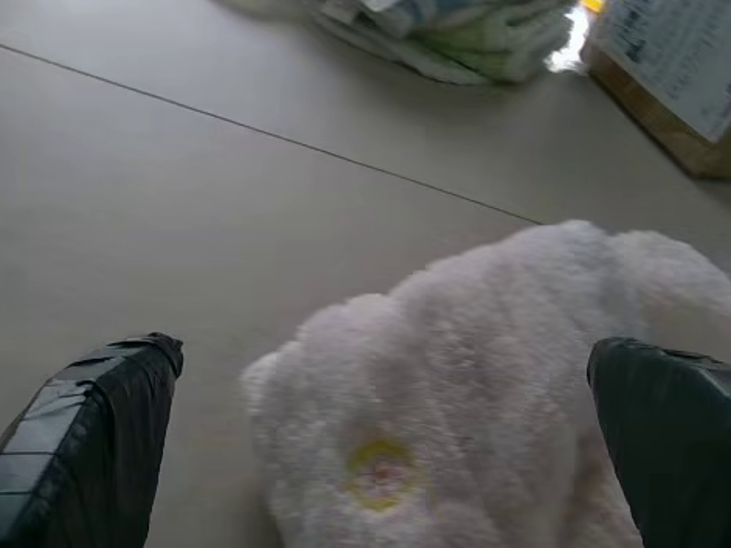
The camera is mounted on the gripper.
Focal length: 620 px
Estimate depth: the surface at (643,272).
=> Estimated at 0.153m.
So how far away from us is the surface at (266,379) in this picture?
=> It's 0.142m away.
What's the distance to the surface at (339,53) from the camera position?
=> Depth: 0.347m.
